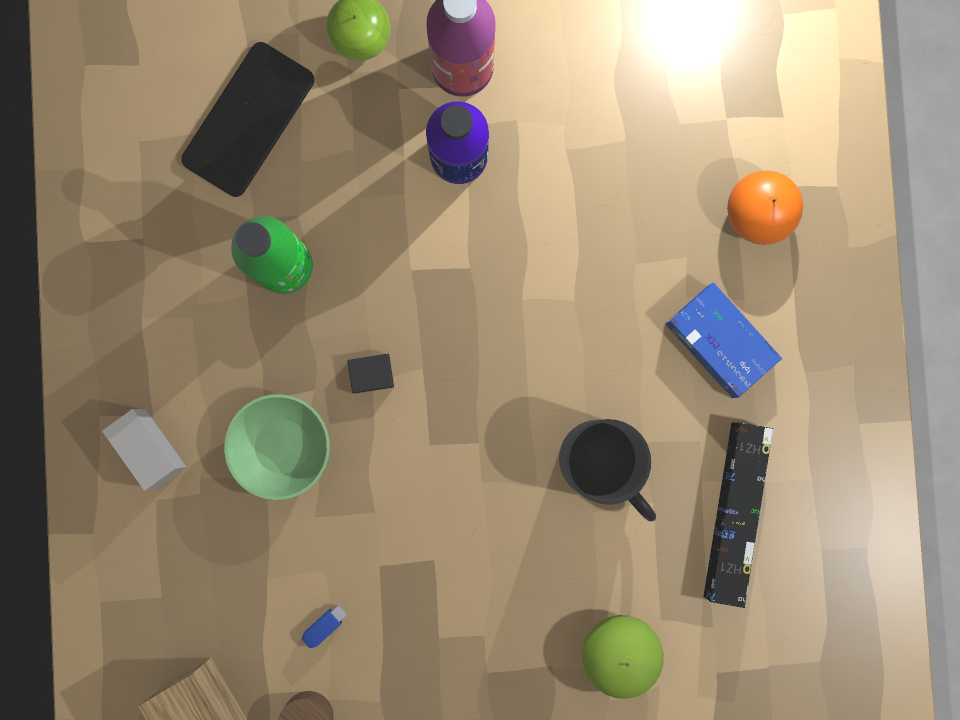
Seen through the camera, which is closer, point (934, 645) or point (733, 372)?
point (733, 372)

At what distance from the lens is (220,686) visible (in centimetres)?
119.3

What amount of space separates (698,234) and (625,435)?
22.7 cm

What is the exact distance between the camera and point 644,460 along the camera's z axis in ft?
3.793

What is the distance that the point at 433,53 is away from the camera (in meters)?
1.150

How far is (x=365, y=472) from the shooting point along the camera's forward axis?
1228 mm

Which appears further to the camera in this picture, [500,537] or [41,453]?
[41,453]

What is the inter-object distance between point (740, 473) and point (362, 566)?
0.401 meters

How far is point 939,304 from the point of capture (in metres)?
1.935

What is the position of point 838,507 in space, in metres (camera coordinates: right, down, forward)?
(0.376, 0.155, 1.227)

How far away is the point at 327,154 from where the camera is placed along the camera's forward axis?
4.090 feet

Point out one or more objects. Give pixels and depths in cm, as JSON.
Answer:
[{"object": "bowl", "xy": [277, 447], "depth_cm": 122.5}, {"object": "box", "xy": [723, 341], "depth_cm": 120.1}]

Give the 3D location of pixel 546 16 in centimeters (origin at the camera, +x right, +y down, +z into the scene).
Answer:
(7.1, -36.9, 125.5)

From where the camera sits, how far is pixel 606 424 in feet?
4.025

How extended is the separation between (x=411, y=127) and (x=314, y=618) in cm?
52.8

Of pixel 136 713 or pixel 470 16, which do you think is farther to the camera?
pixel 136 713

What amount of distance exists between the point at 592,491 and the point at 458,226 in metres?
0.313

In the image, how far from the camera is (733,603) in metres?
1.180
